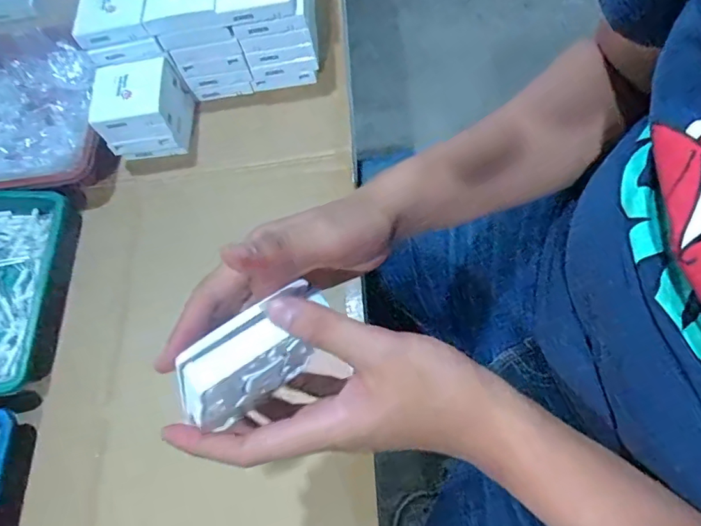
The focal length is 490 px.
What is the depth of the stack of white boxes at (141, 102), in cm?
60.6
